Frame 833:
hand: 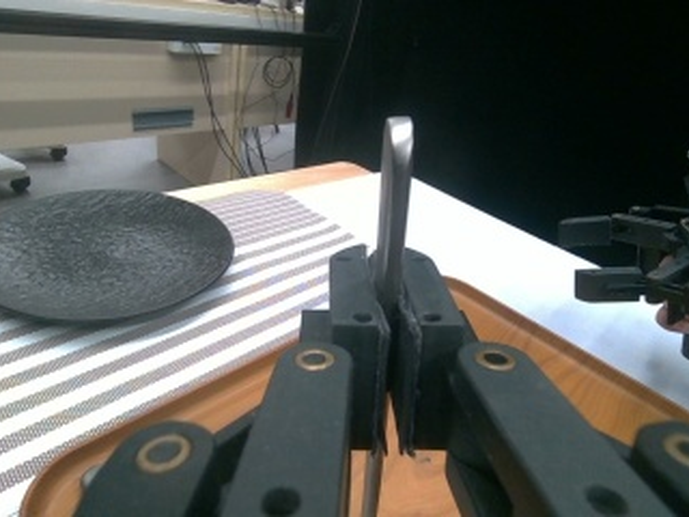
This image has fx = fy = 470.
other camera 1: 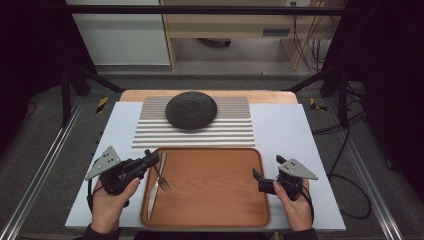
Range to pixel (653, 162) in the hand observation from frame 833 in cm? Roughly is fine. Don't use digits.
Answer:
one hundred three centimetres
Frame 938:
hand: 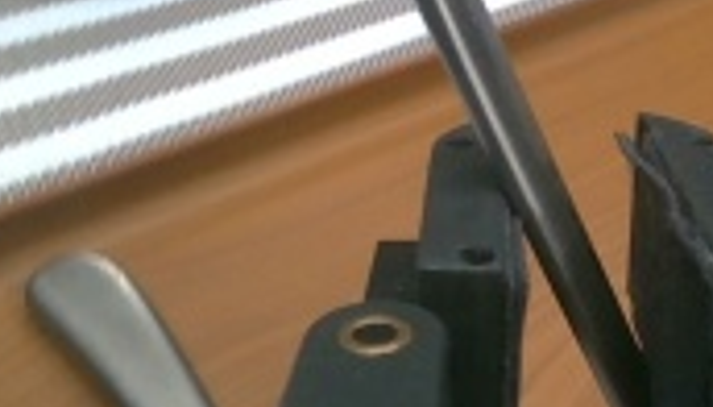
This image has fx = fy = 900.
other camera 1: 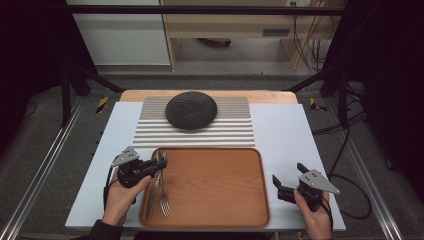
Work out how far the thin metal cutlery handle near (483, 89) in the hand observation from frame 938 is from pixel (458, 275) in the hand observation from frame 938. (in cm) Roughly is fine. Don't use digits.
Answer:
two centimetres
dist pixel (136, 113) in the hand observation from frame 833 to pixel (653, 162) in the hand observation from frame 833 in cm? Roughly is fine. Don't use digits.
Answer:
one hundred forty-two centimetres
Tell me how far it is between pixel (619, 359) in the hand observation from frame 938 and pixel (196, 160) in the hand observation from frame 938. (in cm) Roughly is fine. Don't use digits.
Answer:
fourteen centimetres
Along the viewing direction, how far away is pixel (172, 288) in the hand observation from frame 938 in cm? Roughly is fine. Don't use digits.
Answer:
nineteen centimetres
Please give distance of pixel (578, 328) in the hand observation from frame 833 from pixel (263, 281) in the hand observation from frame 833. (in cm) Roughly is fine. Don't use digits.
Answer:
thirty centimetres
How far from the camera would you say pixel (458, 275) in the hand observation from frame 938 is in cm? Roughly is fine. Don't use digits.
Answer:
eight centimetres
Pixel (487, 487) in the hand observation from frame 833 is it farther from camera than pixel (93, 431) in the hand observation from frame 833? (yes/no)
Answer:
no
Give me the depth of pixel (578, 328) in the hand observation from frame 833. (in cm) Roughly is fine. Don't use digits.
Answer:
forty-five centimetres
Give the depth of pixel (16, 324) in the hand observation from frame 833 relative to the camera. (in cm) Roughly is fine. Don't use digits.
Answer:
thirty-two centimetres
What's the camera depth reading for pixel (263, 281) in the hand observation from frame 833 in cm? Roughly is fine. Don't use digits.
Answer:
forty-two centimetres
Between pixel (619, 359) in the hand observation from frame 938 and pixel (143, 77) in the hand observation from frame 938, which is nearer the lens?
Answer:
pixel (619, 359) in the hand observation from frame 938
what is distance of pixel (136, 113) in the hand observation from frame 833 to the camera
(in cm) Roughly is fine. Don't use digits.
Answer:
one hundred forty-five centimetres
